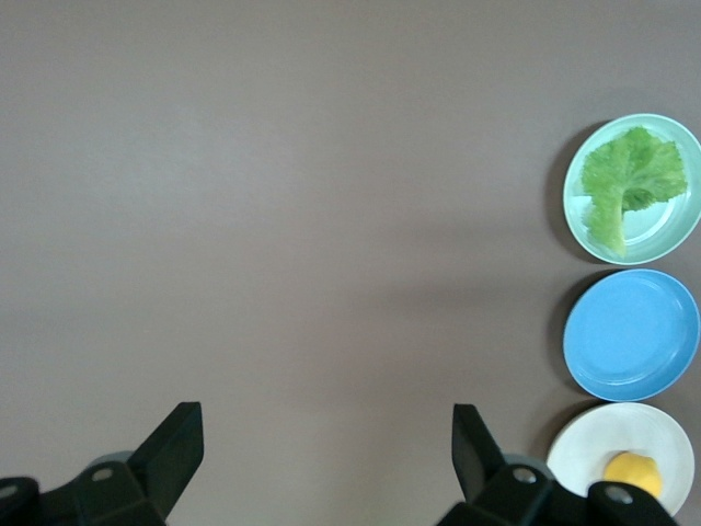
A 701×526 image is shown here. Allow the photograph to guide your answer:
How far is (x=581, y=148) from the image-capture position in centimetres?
55.2

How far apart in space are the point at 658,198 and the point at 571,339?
8.75 inches

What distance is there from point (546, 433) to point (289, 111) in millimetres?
601

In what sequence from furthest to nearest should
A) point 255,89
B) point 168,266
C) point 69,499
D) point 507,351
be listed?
point 507,351, point 168,266, point 255,89, point 69,499

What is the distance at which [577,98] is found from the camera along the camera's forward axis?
562 mm

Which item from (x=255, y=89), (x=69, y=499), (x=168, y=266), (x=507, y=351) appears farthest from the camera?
(x=507, y=351)

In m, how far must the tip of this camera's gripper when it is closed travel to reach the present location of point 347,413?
0.488

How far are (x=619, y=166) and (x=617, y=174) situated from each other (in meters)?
0.012

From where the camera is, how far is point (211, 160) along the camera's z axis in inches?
21.86

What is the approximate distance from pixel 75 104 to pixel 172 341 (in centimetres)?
33.3

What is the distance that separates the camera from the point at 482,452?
11.7 centimetres

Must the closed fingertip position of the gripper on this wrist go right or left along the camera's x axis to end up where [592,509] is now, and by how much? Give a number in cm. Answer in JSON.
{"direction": "right", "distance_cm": 6.4}

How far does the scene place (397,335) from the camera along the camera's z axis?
1.995ft

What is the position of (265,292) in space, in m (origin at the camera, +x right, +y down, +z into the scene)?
(-0.123, 0.034, 0.590)

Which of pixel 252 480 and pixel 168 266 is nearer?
pixel 168 266

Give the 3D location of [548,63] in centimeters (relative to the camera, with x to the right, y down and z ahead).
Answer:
(25.5, -26.8, 55.2)

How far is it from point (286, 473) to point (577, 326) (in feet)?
1.585

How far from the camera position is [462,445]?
13.6cm

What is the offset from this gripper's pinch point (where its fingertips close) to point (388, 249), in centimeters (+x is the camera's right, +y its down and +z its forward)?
(5.7, -8.8, 42.1)

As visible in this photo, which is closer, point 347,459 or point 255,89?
point 255,89

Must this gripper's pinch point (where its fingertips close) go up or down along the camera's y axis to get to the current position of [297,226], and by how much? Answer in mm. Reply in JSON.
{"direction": "up", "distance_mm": 118}

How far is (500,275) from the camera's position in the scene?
1.968 ft

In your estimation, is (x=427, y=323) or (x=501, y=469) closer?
(x=501, y=469)

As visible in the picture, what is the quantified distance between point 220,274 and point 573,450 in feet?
1.920

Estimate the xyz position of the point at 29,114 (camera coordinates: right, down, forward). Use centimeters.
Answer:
(-41.4, -19.5, 53.6)

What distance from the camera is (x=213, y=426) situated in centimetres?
62.2

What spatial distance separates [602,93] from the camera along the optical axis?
0.562m
